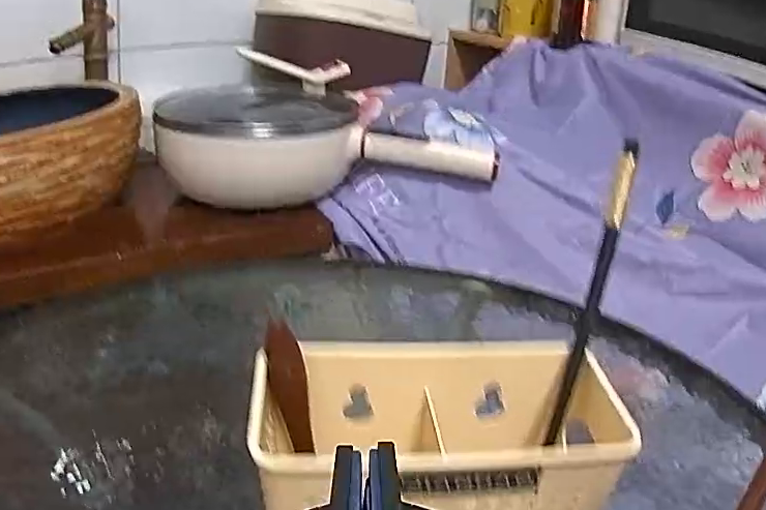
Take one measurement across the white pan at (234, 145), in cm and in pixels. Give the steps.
Real size ≈ 40.6 cm
Edges: (155, 147), (470, 147)
Size in pixels = 470 − 155 = 315 px
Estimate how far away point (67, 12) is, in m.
0.914
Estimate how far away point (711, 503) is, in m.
0.393
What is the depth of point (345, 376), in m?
0.272
